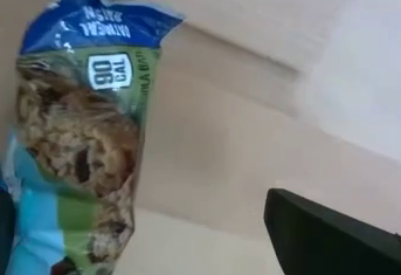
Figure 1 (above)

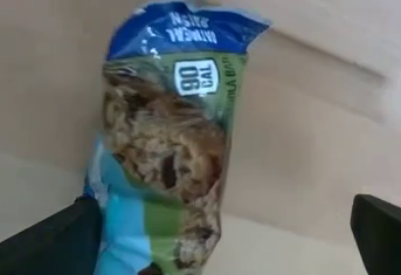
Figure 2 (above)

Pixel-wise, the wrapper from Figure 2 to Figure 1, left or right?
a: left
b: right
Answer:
a
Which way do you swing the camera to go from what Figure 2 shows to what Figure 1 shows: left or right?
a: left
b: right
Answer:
b
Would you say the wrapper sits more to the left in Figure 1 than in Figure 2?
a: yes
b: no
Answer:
a
